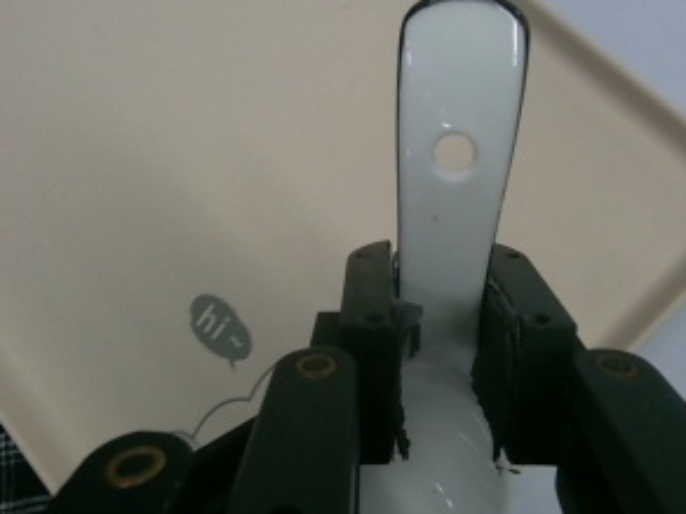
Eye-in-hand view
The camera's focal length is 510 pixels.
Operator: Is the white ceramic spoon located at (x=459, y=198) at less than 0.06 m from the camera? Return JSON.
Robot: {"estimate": false}
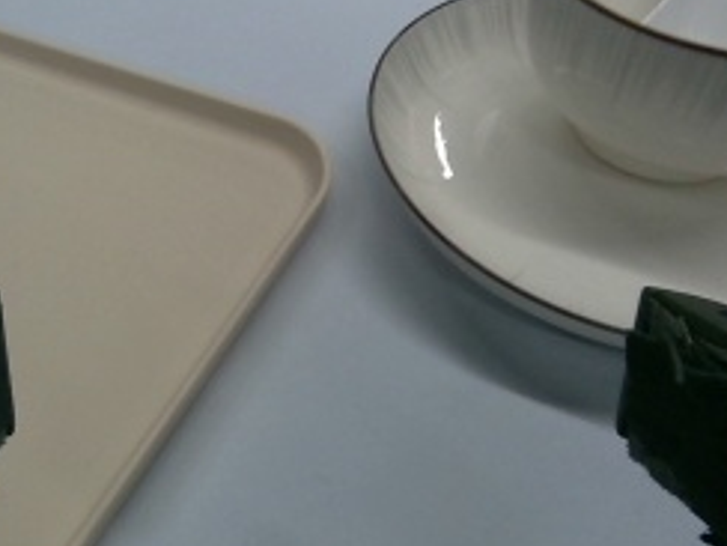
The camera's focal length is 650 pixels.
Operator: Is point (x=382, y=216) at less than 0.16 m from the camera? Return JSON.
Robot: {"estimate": false}
